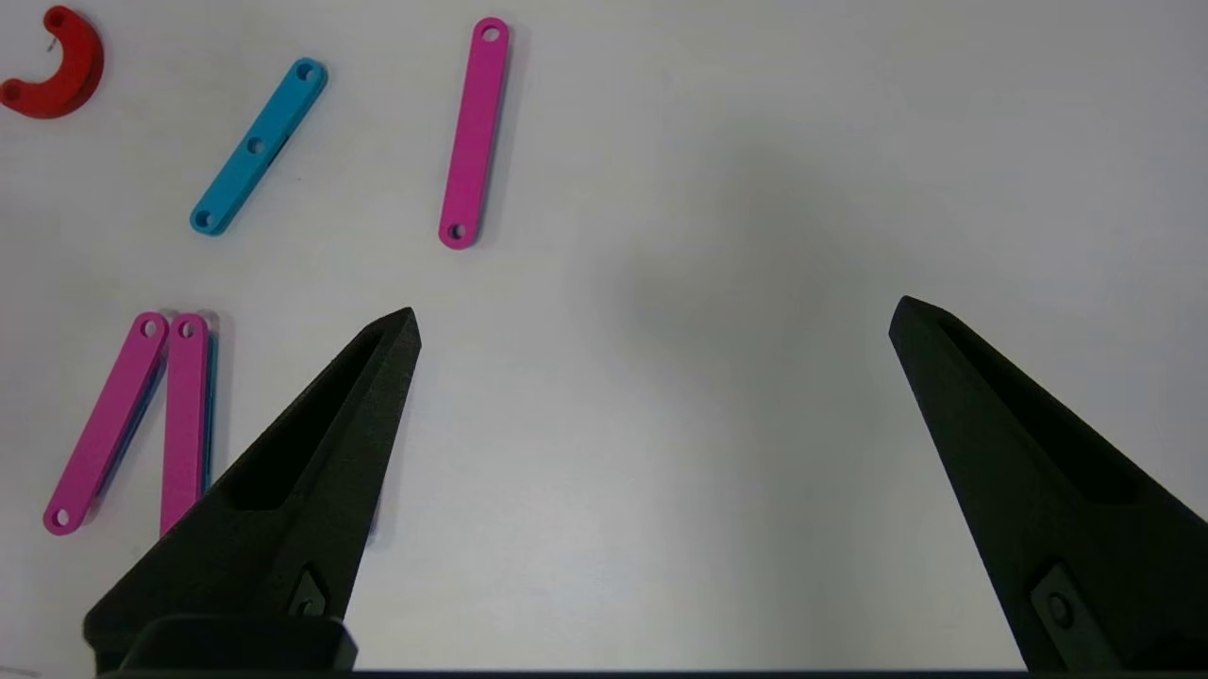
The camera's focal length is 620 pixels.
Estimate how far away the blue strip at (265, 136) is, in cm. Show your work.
Real span ≈ 11.8 cm
Edge pixels: (201, 232), (317, 62)
Span in pixels = √((317 - 201)² + (232 - 62)²) = 206 px
Distance = focal length · real span / span in pixels = 620 · 11.8 / 206 = 35.5 cm
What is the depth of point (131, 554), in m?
0.337
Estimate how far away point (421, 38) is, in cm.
35.3
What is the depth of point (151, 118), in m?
0.360
